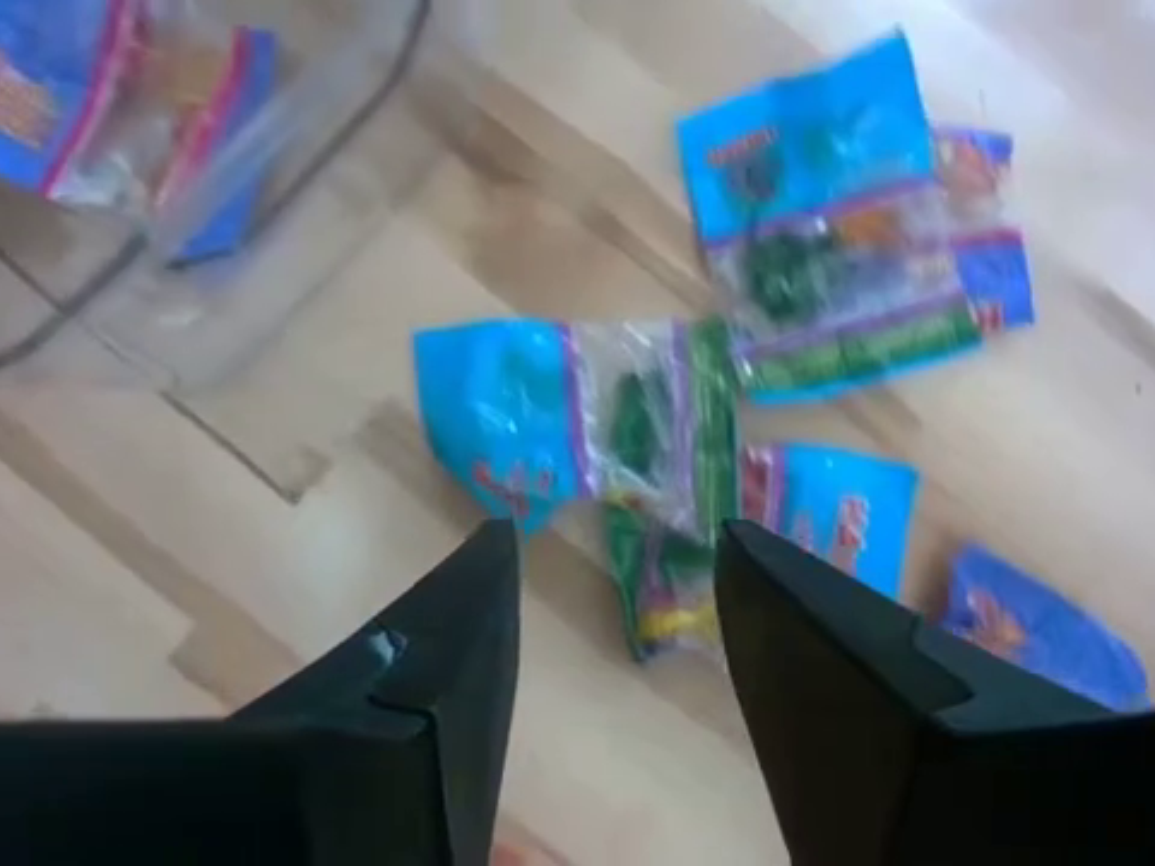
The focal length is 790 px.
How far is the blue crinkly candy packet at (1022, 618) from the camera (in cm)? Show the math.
Physical span ≈ 7.1 cm
Opposite edges: (951, 581), (1147, 685)
Span in the image = √((1147 − 951)² + (685 − 581)²) = 222 px
Distance = focal length × physical span / span in the image = 790 × 7.1 / 222 = 25.3 cm
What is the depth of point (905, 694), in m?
0.062
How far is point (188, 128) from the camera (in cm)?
22.9
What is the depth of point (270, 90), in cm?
23.2
